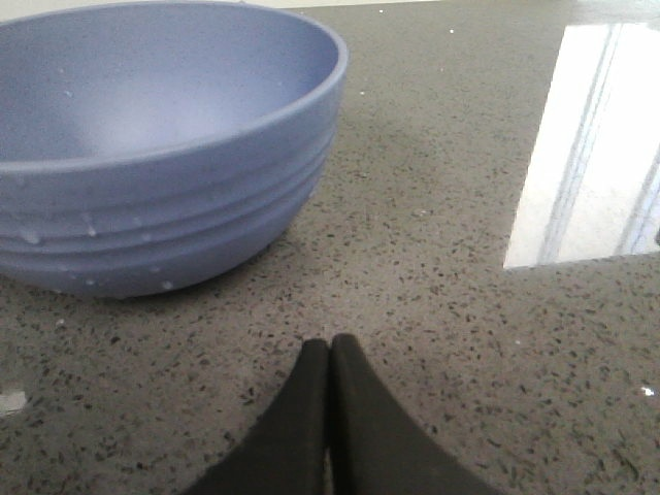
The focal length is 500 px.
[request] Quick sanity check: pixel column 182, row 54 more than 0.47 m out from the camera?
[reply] no
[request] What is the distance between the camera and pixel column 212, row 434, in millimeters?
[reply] Roughly 140 mm.
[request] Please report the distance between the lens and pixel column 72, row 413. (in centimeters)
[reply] That's 14.5 cm.
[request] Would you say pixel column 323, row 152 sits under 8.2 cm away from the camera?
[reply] no
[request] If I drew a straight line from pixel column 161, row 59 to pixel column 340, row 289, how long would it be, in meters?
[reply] About 0.139 m.
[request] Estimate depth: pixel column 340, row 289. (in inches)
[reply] About 7.3 in from the camera.
